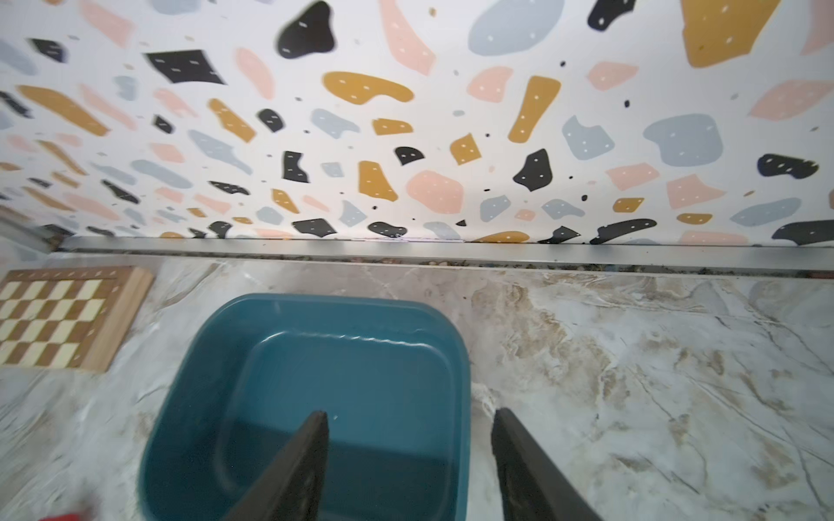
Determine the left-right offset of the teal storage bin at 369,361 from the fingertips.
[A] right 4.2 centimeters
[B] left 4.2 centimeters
B

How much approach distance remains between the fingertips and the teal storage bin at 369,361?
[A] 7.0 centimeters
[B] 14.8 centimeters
B

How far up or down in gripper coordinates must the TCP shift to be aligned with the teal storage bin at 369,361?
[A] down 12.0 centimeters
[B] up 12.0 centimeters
A

